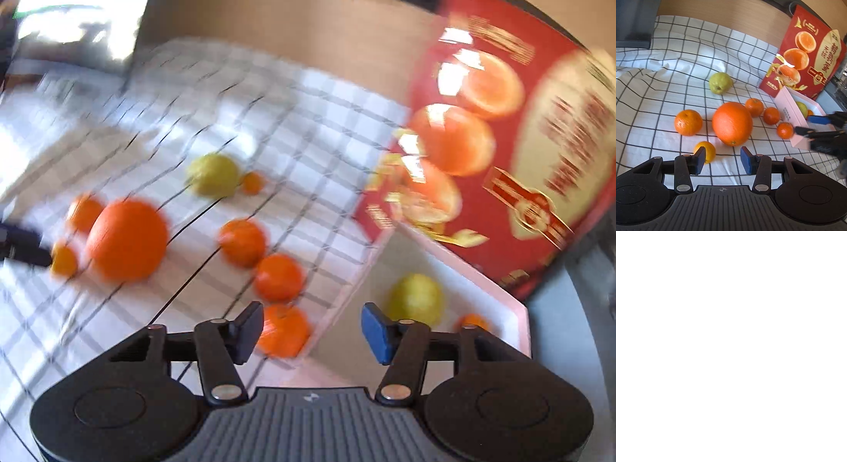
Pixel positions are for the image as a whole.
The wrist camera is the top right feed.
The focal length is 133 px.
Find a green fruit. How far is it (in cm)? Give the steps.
Position in the image: (720, 82)
Opposite edges: (711, 91), (728, 74)
Size in pixels = sqrt((728 - 711)^2 + (91 - 74)^2) = 24 px
True size ≈ 6.1 cm
Depth = focal length * true size / size in pixels = 133 * 6.1 / 24 = 33.8 cm
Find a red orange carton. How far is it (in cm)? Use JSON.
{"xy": [805, 53], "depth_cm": 33.0}
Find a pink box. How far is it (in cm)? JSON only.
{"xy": [786, 106], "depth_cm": 36.1}
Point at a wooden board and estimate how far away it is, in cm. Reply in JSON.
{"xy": [722, 10], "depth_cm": 31.4}
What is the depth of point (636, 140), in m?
0.184
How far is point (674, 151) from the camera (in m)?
0.198
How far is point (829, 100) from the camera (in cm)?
41.4
